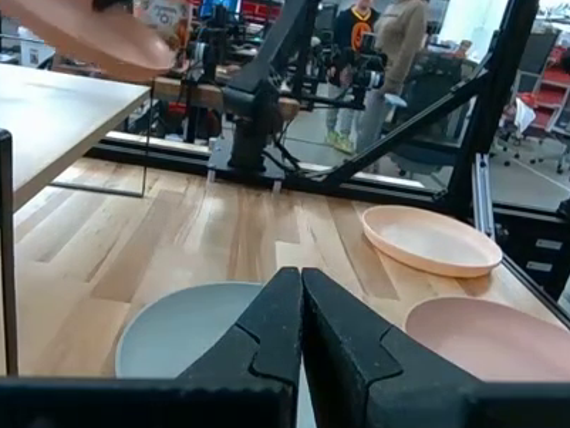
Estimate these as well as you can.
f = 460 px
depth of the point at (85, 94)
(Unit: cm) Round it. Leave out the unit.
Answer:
48
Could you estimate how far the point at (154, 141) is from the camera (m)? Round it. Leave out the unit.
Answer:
0.83
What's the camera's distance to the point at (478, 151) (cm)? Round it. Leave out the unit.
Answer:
81
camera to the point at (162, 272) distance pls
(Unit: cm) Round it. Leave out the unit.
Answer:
47
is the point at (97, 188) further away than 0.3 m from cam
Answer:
yes
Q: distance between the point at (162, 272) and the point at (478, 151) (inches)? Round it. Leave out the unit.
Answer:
23
